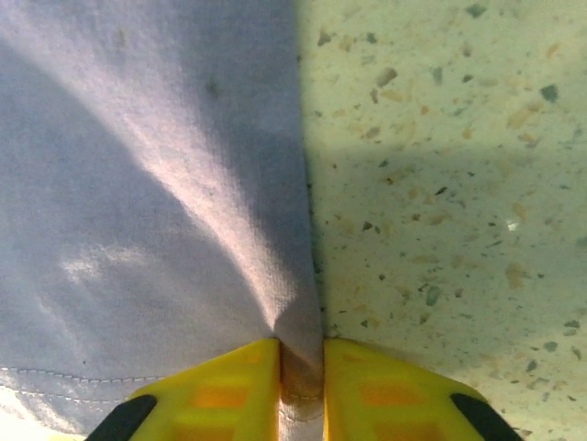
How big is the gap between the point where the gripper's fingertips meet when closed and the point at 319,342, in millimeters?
10

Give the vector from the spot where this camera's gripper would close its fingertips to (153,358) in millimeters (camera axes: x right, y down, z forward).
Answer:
(-43, 5, 13)

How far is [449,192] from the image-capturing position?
0.218 feet

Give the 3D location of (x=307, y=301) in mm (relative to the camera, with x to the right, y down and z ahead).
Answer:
(3, 18, 83)

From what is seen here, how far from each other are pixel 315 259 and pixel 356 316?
1.8cm

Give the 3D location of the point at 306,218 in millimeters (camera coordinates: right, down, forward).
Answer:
(2, -1, 75)

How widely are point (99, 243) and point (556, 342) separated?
0.109m

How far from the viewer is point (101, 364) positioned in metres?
0.113

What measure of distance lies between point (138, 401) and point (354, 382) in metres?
0.039

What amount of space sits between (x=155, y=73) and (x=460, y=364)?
3.56 inches

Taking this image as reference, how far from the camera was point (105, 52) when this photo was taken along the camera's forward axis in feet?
0.222

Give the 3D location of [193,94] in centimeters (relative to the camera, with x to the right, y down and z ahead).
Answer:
(-1.9, -2.5, 6.8)

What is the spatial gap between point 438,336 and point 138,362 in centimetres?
8.6

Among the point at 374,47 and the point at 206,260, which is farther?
the point at 206,260

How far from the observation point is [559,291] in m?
0.070

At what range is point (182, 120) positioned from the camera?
0.070m

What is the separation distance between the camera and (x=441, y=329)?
0.080 meters

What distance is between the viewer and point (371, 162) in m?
0.067

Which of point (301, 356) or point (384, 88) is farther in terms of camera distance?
point (301, 356)

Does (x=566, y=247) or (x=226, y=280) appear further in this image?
(x=226, y=280)

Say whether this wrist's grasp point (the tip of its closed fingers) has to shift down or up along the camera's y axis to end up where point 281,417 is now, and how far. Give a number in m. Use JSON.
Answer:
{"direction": "down", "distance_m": 0.019}

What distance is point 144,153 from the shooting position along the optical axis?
0.077 m

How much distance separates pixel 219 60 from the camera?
6.5 centimetres

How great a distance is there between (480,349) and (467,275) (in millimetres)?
20

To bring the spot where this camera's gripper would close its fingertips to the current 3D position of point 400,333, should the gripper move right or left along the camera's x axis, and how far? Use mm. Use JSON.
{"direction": "right", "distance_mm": 23}
